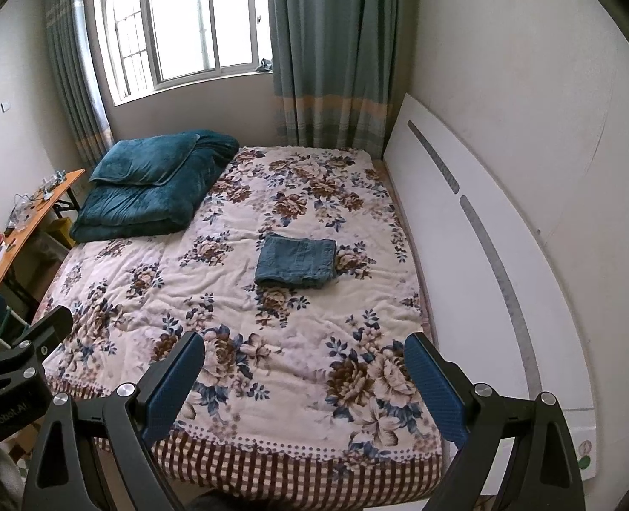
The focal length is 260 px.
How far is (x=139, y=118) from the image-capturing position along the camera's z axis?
160.1 centimetres

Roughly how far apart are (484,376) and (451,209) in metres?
0.586

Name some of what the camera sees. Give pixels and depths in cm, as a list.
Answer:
- white board (475, 271): 68.7 cm
- pants (295, 262): 95.3 cm

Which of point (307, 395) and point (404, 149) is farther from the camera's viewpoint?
point (404, 149)

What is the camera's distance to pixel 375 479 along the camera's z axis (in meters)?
0.497

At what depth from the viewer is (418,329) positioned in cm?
81.2

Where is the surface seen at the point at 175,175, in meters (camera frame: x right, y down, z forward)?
(-0.697, -0.410, 1.147)

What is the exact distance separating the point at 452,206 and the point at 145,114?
7.346ft

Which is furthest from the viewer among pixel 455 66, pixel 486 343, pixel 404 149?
pixel 404 149

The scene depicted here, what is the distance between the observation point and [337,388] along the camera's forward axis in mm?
687

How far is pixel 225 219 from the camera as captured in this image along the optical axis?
1148 millimetres

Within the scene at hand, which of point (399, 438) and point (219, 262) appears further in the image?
point (219, 262)

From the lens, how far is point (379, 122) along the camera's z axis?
150.9cm

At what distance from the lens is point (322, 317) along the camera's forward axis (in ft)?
2.764

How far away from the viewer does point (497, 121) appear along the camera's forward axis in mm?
621

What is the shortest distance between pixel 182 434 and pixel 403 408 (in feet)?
2.122

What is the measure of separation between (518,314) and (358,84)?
1558mm

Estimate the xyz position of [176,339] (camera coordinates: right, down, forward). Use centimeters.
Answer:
(-46.2, 28.1, 76.0)
